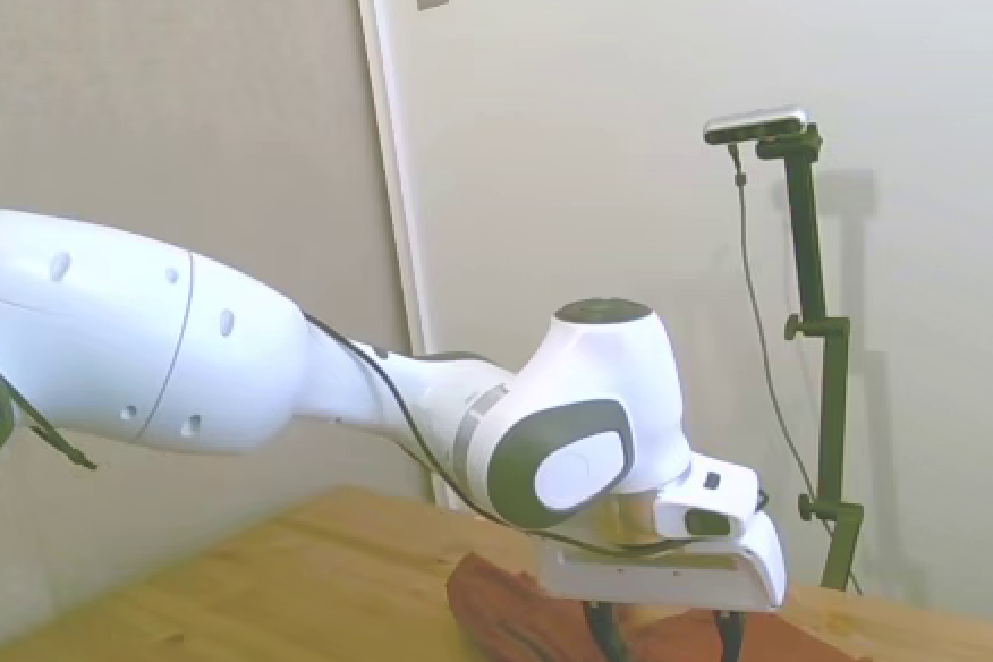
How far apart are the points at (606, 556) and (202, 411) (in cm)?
37.5
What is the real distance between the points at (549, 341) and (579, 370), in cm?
3.4
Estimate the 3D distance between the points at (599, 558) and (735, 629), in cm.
11.7
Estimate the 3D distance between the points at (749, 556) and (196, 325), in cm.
42.6
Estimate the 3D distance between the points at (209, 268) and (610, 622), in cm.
45.9
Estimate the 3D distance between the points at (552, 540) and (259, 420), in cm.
32.2
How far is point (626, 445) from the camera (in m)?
0.61
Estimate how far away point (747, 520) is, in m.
0.64
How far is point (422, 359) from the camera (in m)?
0.69
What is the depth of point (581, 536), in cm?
72.0
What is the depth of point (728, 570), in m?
0.68
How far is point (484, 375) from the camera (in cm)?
65.6
